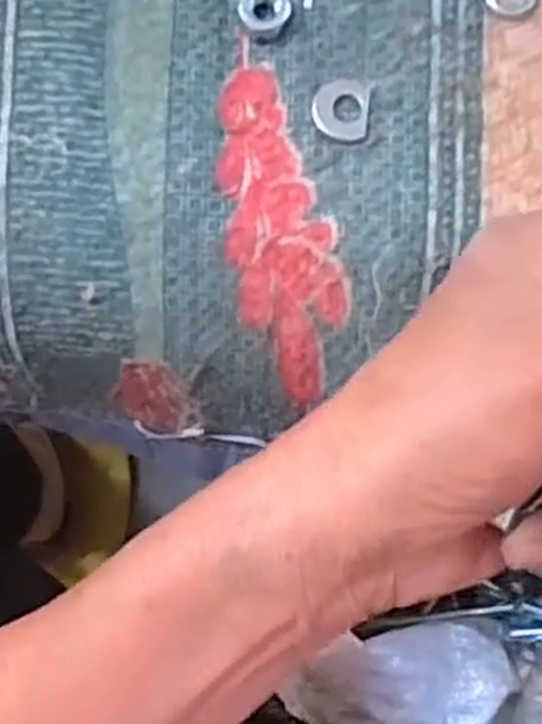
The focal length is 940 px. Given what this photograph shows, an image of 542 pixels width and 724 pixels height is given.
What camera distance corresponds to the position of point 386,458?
20.3 cm

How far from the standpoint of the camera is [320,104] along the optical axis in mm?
256

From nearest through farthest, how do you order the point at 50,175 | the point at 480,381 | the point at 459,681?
the point at 480,381 < the point at 50,175 < the point at 459,681

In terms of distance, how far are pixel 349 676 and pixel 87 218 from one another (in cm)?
18.2

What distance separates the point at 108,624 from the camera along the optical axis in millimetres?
217

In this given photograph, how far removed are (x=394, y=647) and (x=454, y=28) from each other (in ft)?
0.680

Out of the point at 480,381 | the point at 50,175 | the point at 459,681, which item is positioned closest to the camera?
the point at 480,381

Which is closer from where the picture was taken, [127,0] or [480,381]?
[480,381]

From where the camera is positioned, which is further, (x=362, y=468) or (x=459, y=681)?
(x=459, y=681)

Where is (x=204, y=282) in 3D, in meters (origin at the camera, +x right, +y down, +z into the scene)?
(-0.018, -0.021, 0.256)

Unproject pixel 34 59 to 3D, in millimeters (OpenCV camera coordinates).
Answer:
(-64, -81, 253)

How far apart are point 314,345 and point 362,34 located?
86mm

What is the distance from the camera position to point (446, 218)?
0.253m

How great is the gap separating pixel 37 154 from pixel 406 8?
0.354ft

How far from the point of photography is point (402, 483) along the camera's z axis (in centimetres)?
20.2

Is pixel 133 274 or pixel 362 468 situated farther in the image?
pixel 133 274

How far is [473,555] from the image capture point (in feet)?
0.750

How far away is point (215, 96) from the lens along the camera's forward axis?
0.258 metres

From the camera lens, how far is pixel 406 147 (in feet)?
0.844

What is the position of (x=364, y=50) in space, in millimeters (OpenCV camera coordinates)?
(25, -85, 260)

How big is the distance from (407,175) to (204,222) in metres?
0.056

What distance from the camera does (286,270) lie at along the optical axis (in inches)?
10.01

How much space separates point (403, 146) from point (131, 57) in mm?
78
